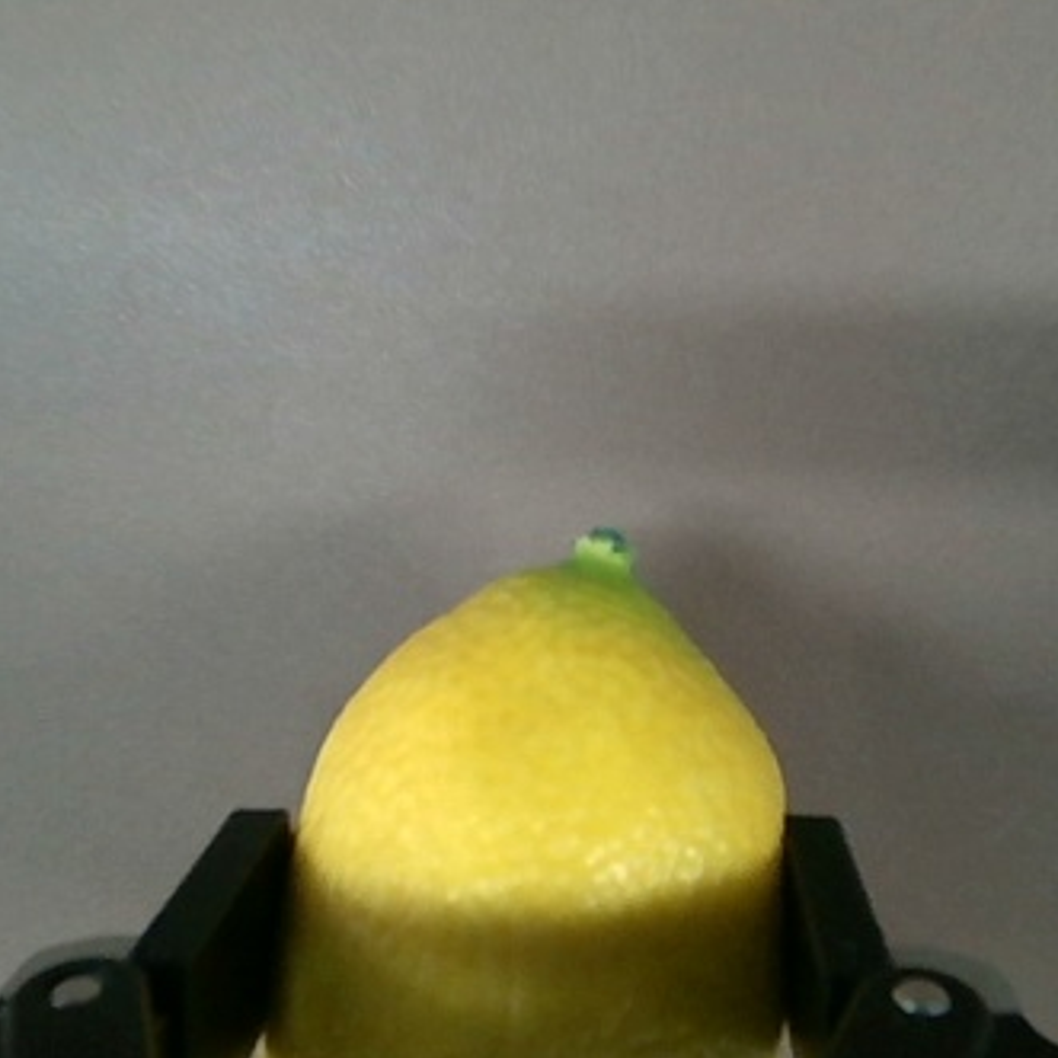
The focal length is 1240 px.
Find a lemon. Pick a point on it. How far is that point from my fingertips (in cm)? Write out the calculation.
Where the fingertips would meet: pixel (533, 907), depth ≈ 16.4 cm
Lemon: pixel (525, 1002), depth ≈ 12.5 cm
Forward = object depth − fingertip depth = 12.5 − 16.4 = -3.9 cm
Right of the fingertips ≈ 0.2 cm
Down from the fingertips ≈ -0.5 cm
Straight-line distance = √(forward² + right² + down²) = √((-3.9)² + 0.2² + (-0.5)²) = 3.9 cm
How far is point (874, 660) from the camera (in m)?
0.219
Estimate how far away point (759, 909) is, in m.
0.138
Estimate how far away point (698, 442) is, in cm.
21.6
